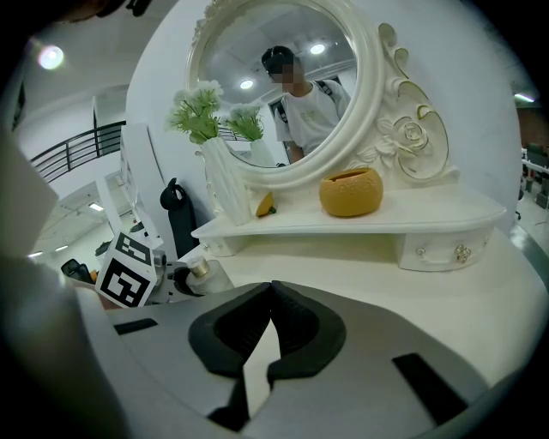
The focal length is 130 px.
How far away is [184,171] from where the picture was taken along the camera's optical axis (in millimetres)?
653

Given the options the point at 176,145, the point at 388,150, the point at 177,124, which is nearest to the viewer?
the point at 388,150

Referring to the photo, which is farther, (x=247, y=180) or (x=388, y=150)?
(x=247, y=180)

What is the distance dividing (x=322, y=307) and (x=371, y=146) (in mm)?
260

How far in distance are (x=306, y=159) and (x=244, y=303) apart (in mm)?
258

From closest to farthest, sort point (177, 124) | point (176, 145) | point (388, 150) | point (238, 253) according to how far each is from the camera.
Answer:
point (388, 150)
point (177, 124)
point (238, 253)
point (176, 145)

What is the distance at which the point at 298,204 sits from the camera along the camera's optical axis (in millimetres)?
292

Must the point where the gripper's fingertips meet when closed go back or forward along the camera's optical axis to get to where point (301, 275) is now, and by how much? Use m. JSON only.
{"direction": "forward", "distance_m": 0.114}

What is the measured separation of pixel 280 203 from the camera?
1.044 feet

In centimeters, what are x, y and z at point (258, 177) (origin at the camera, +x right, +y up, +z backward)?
(-3.9, 9.8, -31.3)

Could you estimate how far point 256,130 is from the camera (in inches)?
14.35

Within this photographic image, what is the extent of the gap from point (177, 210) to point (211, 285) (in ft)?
2.500

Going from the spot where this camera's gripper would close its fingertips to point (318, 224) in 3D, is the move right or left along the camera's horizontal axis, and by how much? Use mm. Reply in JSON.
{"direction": "right", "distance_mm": 74}

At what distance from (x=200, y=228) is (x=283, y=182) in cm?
34.0

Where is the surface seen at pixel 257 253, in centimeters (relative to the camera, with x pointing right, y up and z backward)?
(-4.3, -9.4, -33.0)

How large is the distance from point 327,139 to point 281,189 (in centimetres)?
14.5

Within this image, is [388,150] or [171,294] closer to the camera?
[171,294]

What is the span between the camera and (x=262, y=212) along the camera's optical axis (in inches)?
11.69

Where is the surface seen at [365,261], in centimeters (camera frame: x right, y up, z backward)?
(15.7, -7.7, -18.9)

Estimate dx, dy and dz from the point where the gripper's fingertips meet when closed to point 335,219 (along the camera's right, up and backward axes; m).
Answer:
(0.098, 0.050, -0.075)

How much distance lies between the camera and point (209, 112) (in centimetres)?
22.4

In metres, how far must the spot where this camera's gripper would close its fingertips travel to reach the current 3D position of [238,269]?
0.216

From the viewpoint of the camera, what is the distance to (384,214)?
5.62 inches

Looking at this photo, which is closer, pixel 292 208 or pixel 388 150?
pixel 388 150

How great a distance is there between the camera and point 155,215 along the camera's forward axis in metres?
0.849

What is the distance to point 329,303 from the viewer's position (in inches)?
2.74

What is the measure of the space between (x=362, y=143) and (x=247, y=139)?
1.095ft
